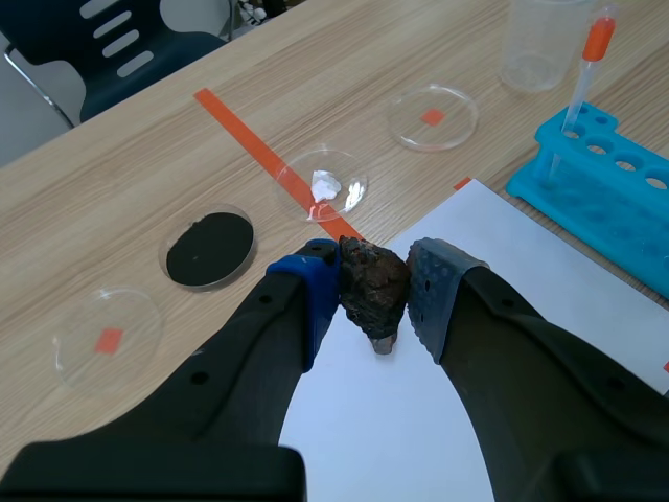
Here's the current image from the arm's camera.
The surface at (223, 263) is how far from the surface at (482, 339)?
About 290mm.
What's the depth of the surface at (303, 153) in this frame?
About 422mm.
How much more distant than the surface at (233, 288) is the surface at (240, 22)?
About 1487mm.
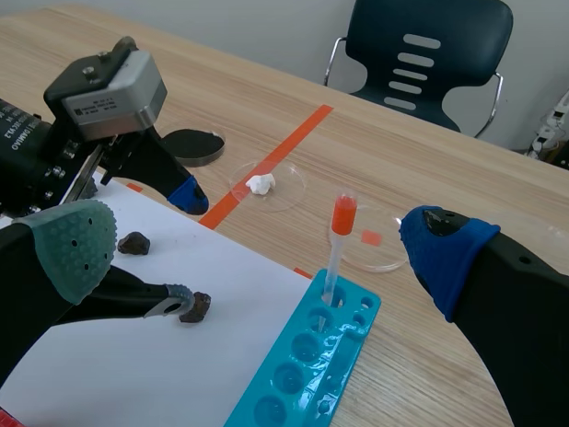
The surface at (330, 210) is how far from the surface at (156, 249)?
About 193mm.
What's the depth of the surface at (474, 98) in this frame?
About 1588mm.
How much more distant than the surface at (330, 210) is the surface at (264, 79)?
About 214mm.
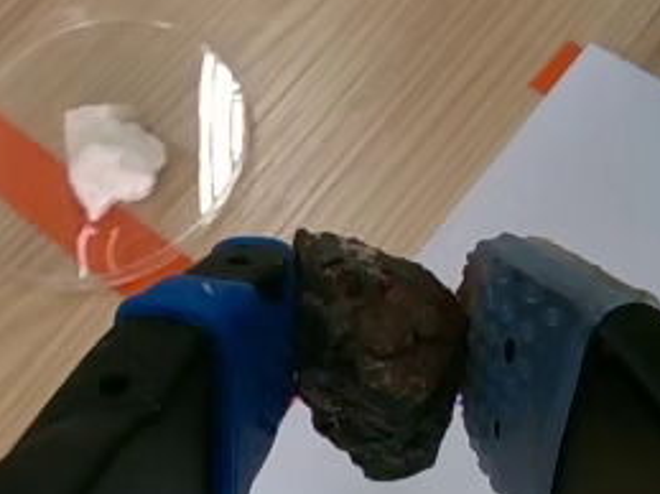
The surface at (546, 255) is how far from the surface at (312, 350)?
About 34mm.
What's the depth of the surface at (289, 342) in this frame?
About 138mm.
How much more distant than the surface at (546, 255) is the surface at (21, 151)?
About 165mm.
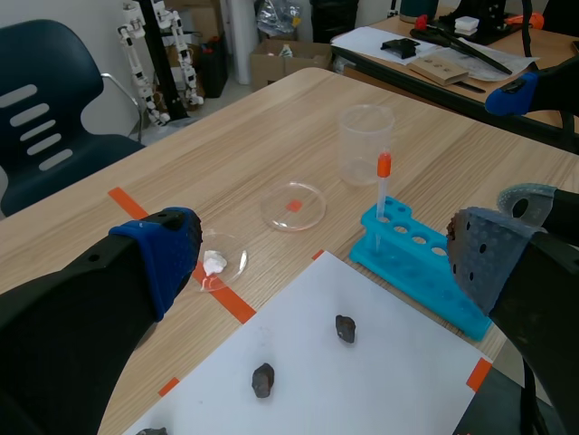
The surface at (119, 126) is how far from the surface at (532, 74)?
About 1977mm.
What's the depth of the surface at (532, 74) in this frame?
About 248mm.
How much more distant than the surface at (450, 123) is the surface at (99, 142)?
About 527mm.
